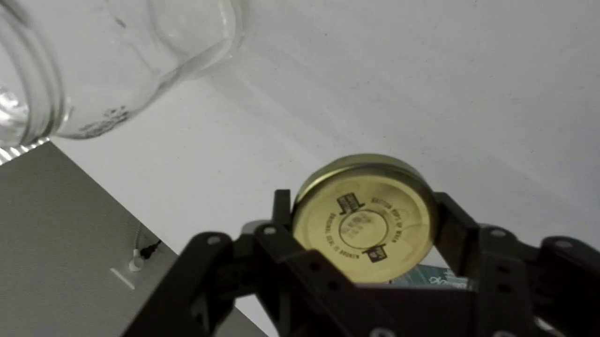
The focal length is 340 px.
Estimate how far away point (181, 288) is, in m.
0.090
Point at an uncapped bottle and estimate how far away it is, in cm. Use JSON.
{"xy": [136, 61], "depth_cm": 29.4}
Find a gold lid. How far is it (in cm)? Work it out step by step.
Location: (365, 234)
Opposite edges: (312, 174), (426, 255)
Size in pixels = sqrt((426 - 312)^2 + (255 - 174)^2) = 140 px
True size: about 6.2 cm
Depth = focal length * true size / size in pixels = 340 * 6.2 / 140 = 15.1 cm
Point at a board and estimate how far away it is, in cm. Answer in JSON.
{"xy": [422, 103], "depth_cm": 25.9}
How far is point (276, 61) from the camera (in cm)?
26.8
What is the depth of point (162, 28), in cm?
27.2
